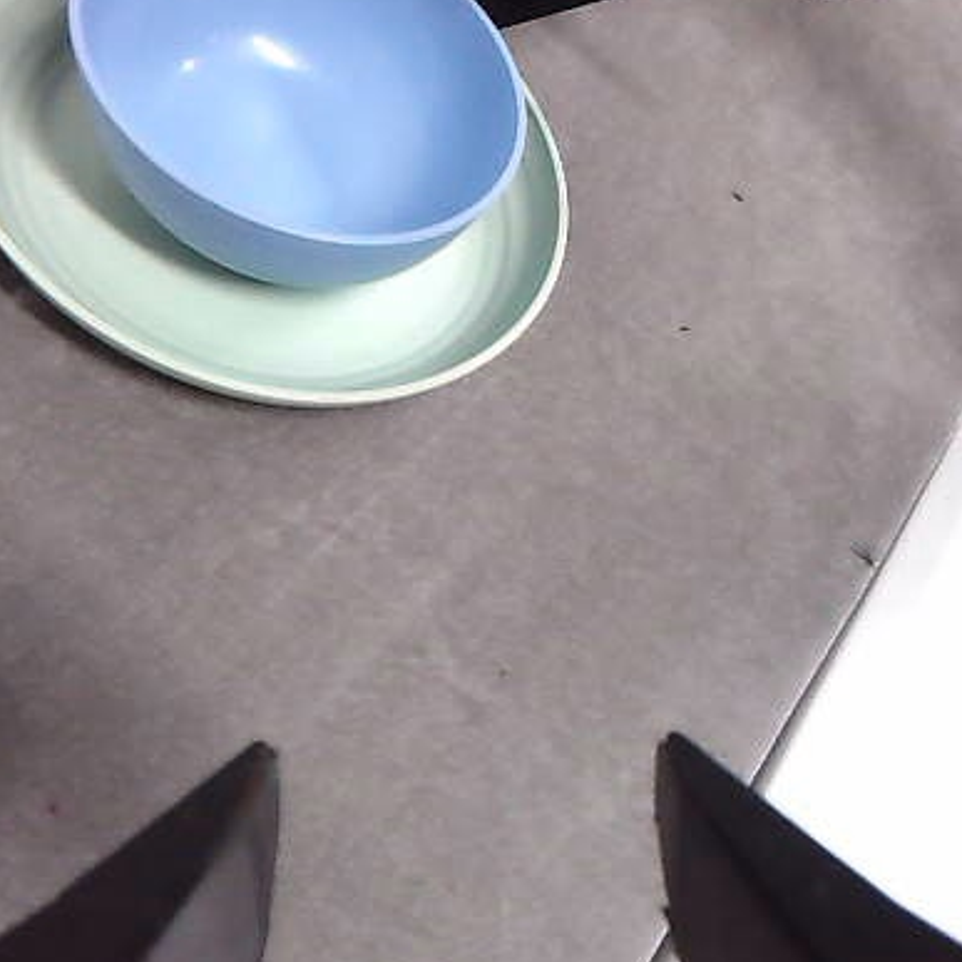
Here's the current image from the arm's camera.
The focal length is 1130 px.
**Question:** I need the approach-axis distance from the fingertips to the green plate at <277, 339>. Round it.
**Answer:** About 25 cm.

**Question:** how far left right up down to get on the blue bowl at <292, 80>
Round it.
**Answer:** Left by 6 cm; up by 7 cm.

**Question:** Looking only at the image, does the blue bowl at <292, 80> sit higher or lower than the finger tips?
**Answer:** Higher.

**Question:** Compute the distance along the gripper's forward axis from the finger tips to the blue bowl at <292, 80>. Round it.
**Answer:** About 32 cm.

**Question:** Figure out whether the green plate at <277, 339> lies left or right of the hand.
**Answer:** Left.

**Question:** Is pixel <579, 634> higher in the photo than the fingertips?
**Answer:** Yes.

